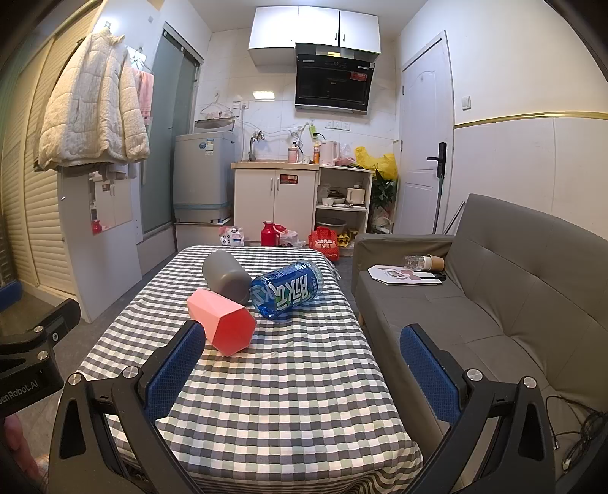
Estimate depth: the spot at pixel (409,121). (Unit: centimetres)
174.5
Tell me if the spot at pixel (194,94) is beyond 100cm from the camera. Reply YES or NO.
YES
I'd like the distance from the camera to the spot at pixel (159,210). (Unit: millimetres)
1697
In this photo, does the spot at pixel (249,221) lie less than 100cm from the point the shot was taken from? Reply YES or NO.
NO
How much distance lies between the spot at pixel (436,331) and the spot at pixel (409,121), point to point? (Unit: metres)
1.930
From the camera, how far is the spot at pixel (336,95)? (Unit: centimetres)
191.5
